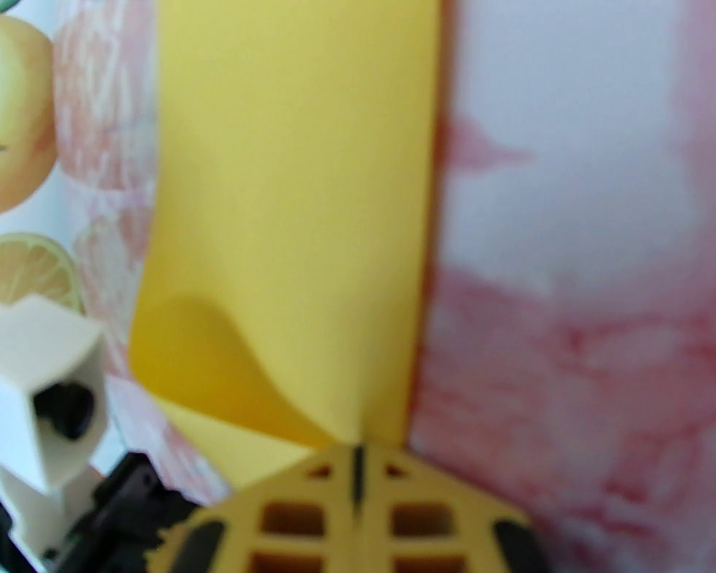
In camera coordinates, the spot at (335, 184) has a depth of 7.8 centimeters.
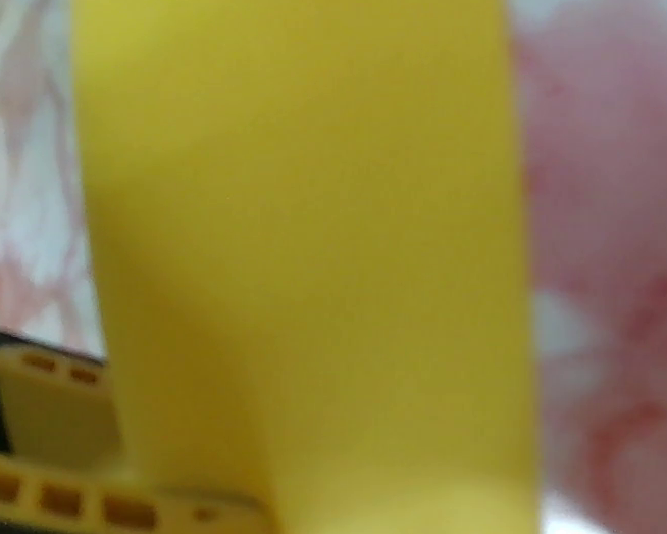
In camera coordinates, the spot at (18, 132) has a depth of 23.7 centimeters.
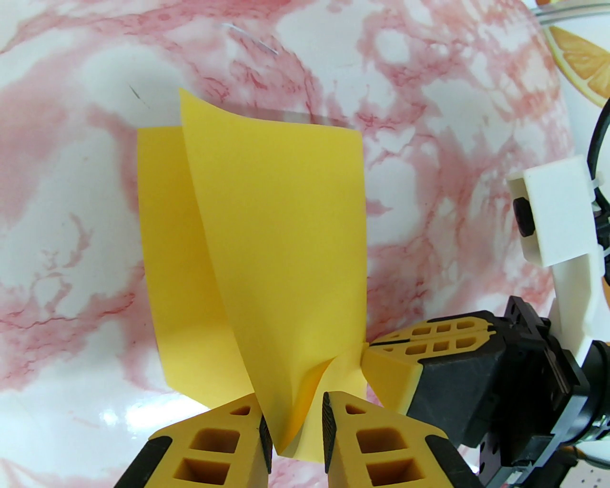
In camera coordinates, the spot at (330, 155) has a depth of 13.3 centimeters.
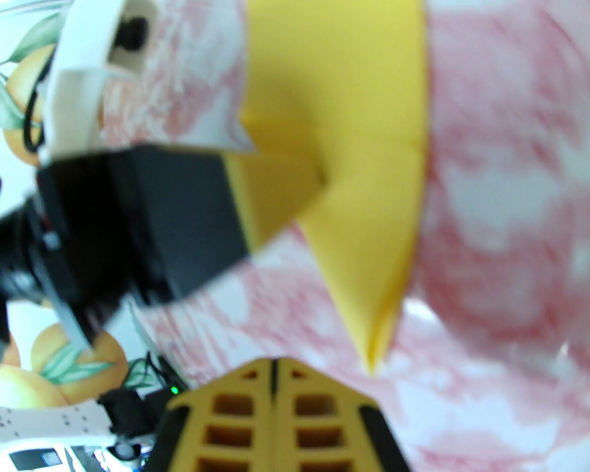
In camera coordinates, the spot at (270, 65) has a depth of 12.8 centimeters.
